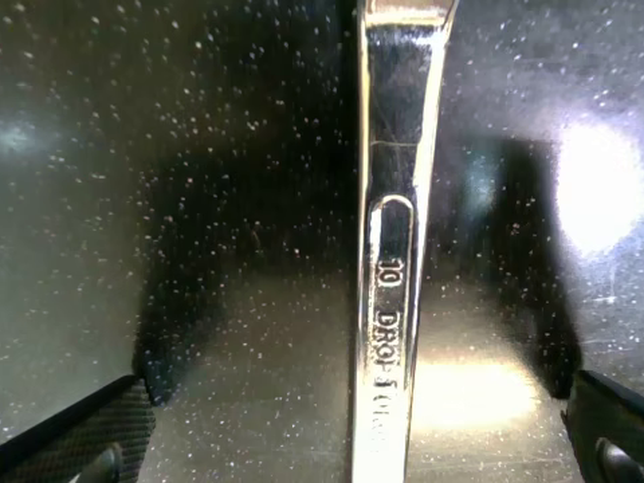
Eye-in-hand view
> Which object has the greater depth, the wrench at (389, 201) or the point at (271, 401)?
the point at (271, 401)
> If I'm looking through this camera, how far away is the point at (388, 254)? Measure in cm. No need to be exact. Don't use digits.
eight centimetres
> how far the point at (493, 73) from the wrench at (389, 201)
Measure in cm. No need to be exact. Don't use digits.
three centimetres
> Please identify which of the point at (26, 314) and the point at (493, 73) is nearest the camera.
the point at (493, 73)
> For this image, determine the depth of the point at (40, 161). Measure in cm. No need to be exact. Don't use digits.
eight centimetres
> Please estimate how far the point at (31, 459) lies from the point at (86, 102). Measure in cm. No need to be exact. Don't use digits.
six centimetres
